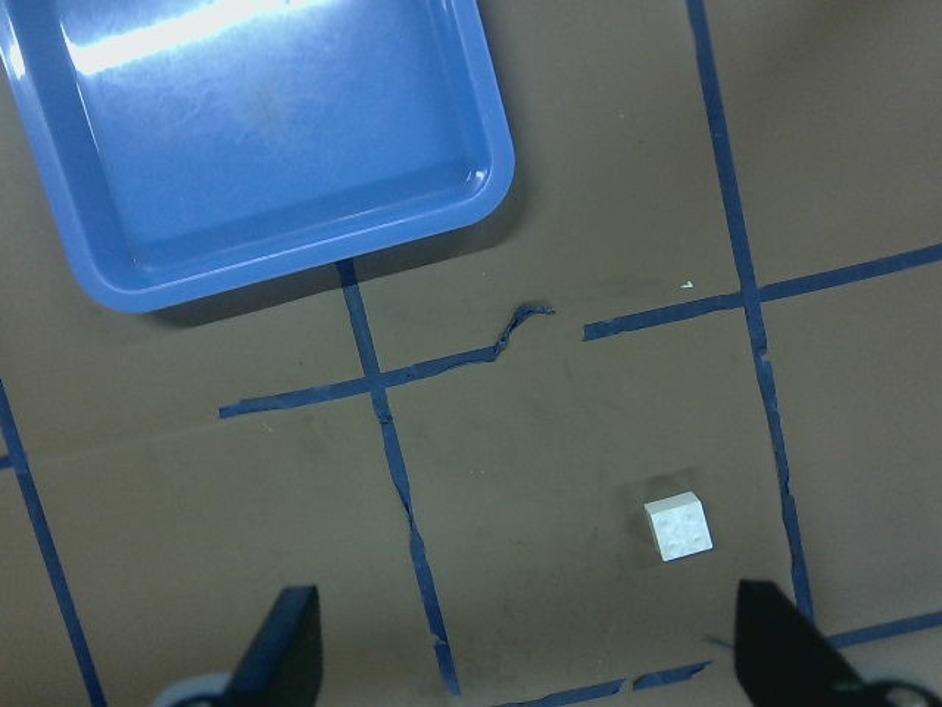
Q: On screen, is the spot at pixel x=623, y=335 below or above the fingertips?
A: Above.
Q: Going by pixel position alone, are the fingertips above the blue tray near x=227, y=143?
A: No.
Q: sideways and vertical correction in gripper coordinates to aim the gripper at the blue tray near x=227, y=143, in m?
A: Left: 0.162 m; up: 0.156 m.
